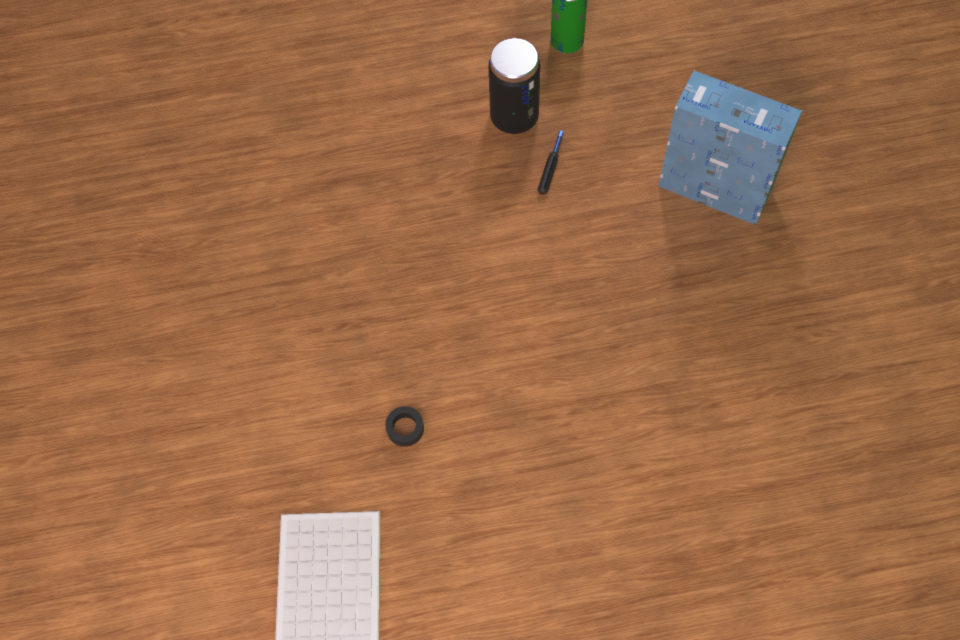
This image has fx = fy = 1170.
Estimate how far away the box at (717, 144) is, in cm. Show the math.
Actual size ≈ 15.6 cm
Opposite edges: (671, 126), (779, 168)
Apparent size = √((779 − 671)² + (168 − 126)²) = 116 px
Distance = focal length × actual size / apparent size = 1170 × 15.6 / 116 = 157.3 cm
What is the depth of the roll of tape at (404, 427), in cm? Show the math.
Actual size ≈ 5.5 cm
Opposite edges: (399, 407), (409, 445)
Apparent size = √((409 − 399)² + (445 − 407)²) = 39 px
Distance = focal length × actual size / apparent size = 1170 × 5.5 / 39 = 165.0 cm
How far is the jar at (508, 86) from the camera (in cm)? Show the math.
Actual size ≈ 7.2 cm
Opposite edges: (489, 86), (539, 86)
Apparent size = 539 − 489 = 50 px
Distance = focal length × actual size / apparent size = 1170 × 7.2 / 50 = 168.5 cm
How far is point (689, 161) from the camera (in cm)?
164.4
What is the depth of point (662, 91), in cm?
180.7
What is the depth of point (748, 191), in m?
1.64
